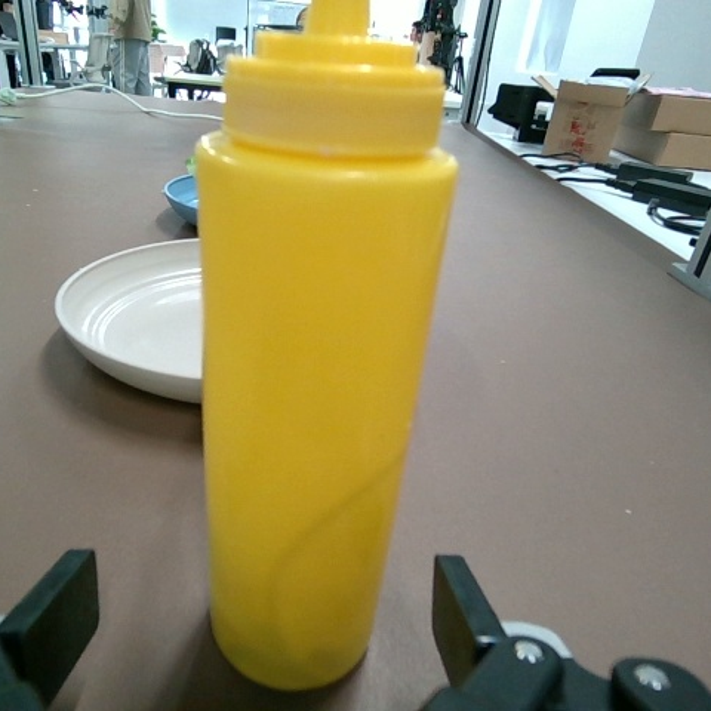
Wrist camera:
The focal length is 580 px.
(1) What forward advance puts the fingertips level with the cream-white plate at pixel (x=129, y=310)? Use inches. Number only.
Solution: 7.0
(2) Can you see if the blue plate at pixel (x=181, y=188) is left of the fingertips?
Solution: yes
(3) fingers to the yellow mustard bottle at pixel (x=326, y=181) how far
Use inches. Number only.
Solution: 4.6
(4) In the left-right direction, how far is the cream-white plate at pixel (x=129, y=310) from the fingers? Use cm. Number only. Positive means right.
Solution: -9.2
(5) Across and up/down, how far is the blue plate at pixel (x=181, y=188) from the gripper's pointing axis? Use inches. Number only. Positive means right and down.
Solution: (-4.1, -6.8)
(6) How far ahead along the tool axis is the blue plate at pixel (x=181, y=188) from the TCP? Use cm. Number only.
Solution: 39.0
